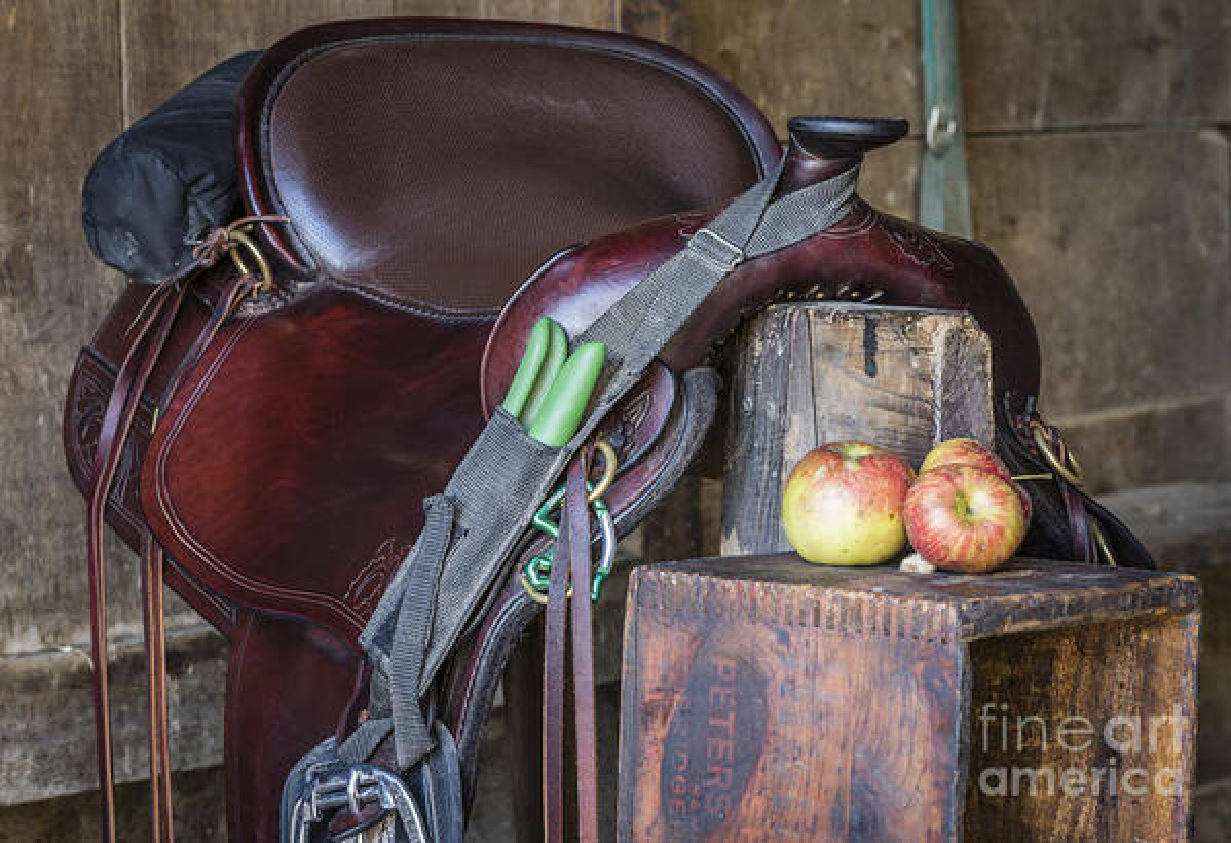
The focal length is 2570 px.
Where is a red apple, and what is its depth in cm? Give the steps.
Pixel: (847, 504)
Edges: (792, 545), (901, 459)
Size in the image = √((901 - 792)² + (545 - 459)²) = 139 px
Actual size ≈ 8.7 cm
Distance = focal length · actual size / size in the image = 2570 · 8.7 / 139 = 160.9 cm
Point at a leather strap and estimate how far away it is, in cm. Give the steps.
Pixel: (555, 665)
Edges: (560, 841), (580, 451)
Size in the image = √((580 - 560)² + (841 - 451)²) = 391 px
Actual size ≈ 24.7 cm
Distance = focal length · actual size / size in the image = 2570 · 24.7 / 391 = 162.4 cm
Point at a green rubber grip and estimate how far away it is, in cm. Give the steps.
Pixel: (547, 371)
Edges: (527, 428), (562, 327)
Size in the image = √((562 - 527)² + (428 - 327)²) = 107 px
Actual size ≈ 6.8 cm
Distance = focal length · actual size / size in the image = 2570 · 6.8 / 107 = 163.3 cm
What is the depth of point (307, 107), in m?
1.975
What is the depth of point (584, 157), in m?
2.052
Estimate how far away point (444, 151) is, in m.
2.007
